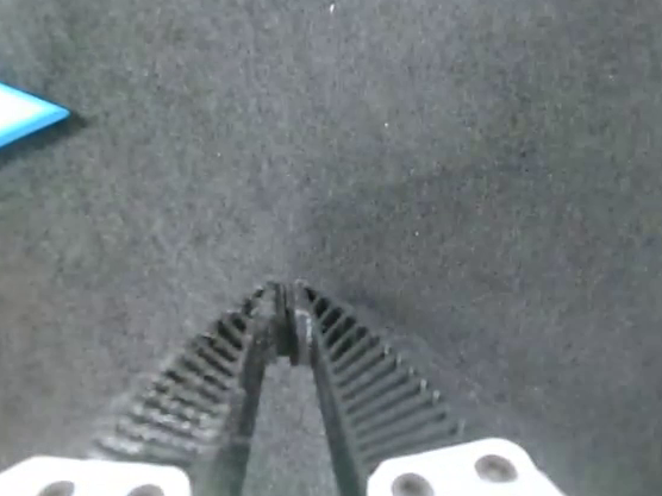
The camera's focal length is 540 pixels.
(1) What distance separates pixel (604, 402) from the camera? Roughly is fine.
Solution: 139 millimetres
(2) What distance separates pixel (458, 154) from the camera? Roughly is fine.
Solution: 134 millimetres
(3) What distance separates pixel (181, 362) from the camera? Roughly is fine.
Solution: 100 millimetres
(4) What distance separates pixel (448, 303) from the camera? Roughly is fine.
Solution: 138 millimetres
